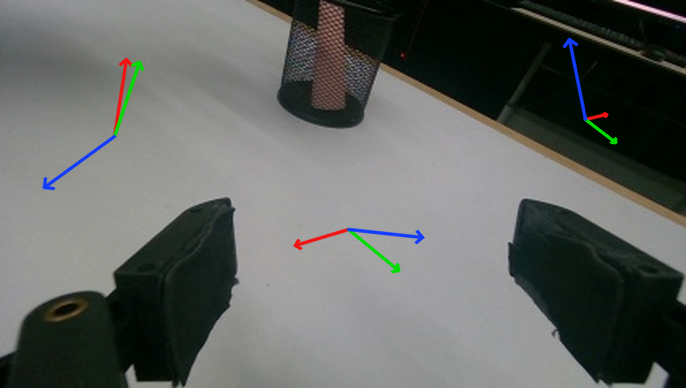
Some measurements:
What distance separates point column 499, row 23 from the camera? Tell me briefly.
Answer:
I'd estimate 39.7 in.
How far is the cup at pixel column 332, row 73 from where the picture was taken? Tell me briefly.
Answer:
About 11.0 in.
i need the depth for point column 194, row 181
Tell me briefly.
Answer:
Somewhere near 8.1 in.
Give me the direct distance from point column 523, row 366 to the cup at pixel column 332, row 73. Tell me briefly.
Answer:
Roughly 9.1 in in a straight line.
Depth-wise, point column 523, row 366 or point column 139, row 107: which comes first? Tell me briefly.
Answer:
Pretty sure it's point column 523, row 366.
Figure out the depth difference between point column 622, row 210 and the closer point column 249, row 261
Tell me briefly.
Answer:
Something like 6.4 in.
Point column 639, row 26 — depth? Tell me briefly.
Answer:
That's 47.8 in.
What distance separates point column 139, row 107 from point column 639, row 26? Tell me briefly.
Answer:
Looks like 63.4 in.
